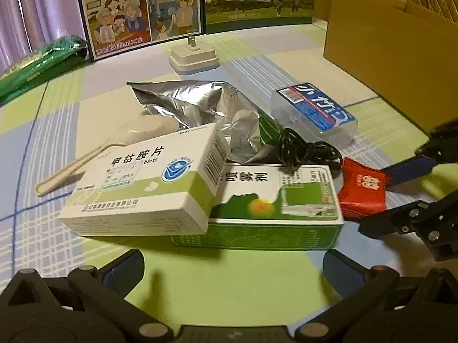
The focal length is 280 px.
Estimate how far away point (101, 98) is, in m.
0.325
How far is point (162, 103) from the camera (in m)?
0.248
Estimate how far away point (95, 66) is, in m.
0.401
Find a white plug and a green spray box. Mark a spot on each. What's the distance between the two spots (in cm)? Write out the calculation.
White plug: at (188, 58), depth ≈ 34.8 cm
Green spray box: at (268, 206), depth ≈ 17.3 cm
Difference in the image plane ≈ 20.7 cm
Depth difference = 34.8 - 17.3 = 17.5 cm
Straight-line distance = √(difference in the image plane² + depth difference²) = √(20.7² + 17.5²) = 27.1 cm
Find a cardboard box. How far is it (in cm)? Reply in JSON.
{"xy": [157, 186], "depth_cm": 15.4}
